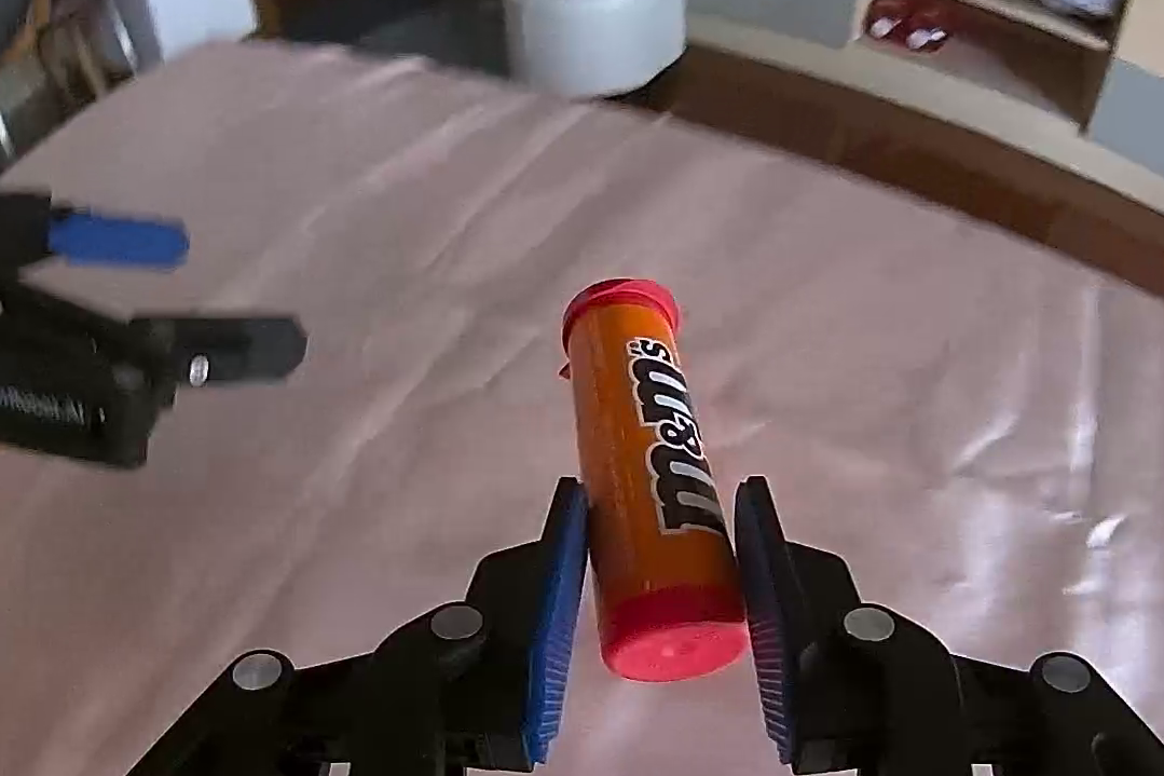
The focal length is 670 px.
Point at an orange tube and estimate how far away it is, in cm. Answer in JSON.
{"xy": [656, 471], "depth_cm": 11.2}
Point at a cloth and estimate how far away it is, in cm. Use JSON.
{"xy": [980, 383], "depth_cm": 23.6}
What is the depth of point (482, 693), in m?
0.066
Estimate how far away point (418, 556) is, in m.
0.189
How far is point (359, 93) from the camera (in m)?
0.400
